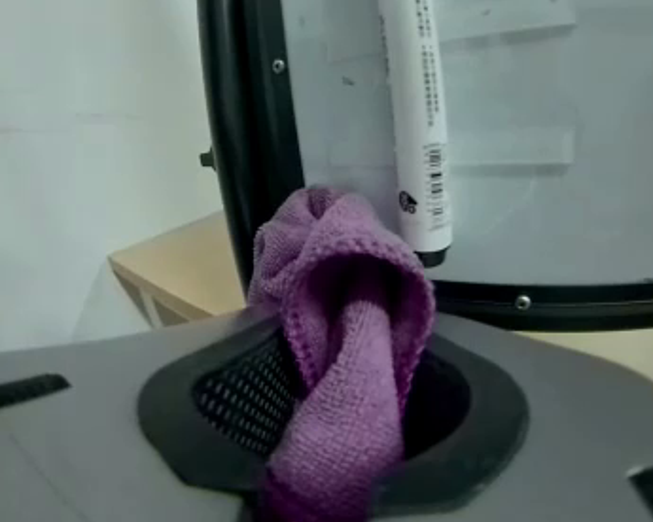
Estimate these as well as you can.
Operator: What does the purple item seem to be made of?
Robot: It seems to be made of soft woven fabric, like microfiber or terry.
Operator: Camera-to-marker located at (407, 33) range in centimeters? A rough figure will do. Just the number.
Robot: 6
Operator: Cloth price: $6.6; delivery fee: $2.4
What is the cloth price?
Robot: The cloth price is $6.6.
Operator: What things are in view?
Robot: Cloth, marker, whiteboard, grey surface with dark holder
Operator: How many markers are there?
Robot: One
